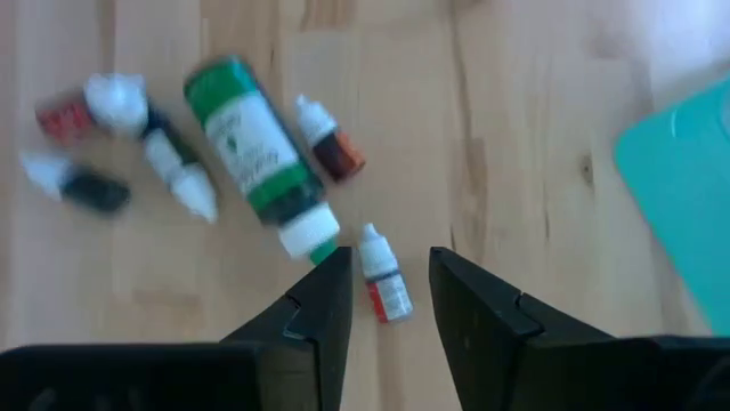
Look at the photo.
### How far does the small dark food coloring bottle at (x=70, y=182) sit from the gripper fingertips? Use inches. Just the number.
6.3

